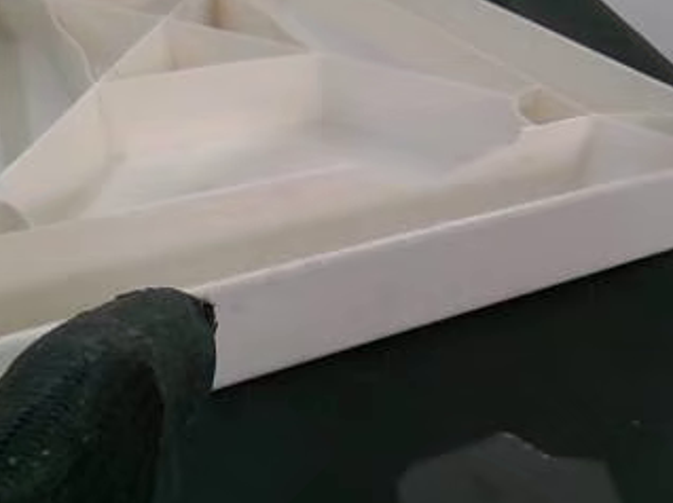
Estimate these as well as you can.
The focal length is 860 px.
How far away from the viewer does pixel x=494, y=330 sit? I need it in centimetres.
24.8 centimetres.
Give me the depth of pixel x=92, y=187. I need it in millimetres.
302 millimetres.
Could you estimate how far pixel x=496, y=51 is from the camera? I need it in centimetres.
37.8 centimetres.
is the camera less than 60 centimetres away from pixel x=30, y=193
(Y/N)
Y.
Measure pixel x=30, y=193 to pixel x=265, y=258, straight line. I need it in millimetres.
78 millimetres.
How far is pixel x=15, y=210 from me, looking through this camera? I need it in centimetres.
25.4 centimetres.
